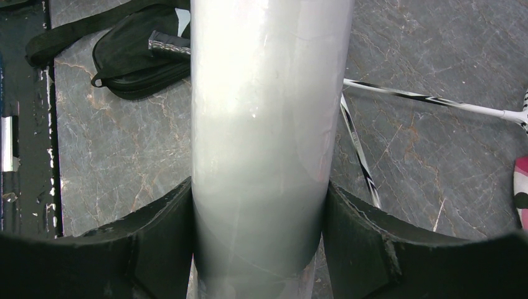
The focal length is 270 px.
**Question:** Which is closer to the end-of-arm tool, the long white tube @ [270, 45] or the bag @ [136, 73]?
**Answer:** long white tube

